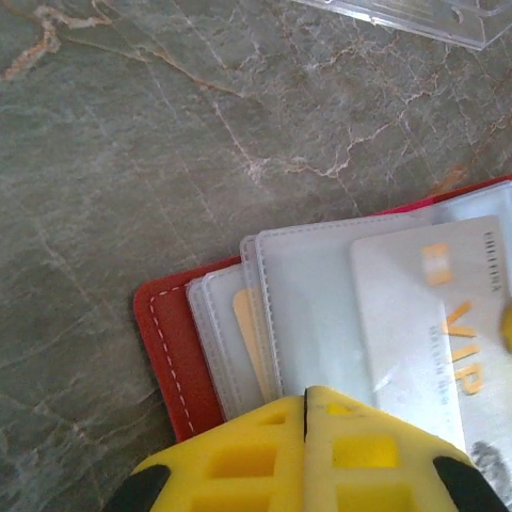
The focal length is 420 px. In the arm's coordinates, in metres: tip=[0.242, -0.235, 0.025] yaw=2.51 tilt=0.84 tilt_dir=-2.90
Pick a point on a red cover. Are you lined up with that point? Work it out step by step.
Red cover: pixel (159, 304)
Where the gripper would land if it went straight down: (277, 402)
Gap right in the picture ≈ -0.031 m
Gap up in the picture ≈ 0.024 m
Picture right, in the arm's axes = (cos(yaw), sin(yaw)) = (cos(2.51), sin(2.51)) = (-0.807, 0.590)
Picture up, in the arm's axes = (-sin(yaw), cos(yaw)) = (-0.590, -0.807)
Move = gap right · picture right + gap up · picture up = -0.031 · (-0.807, 0.590) + 0.024 · (-0.590, -0.807) = (0.011, -0.038) m
Goal = tip + move = (0.242, -0.235) + (0.011, -0.038) = (0.253, -0.273) m
Length of the move = √(0.011² + (-0.038)²) = 0.040 m
Lined up (within 0.02 m)? 0.040 ≥ 0.02, so no
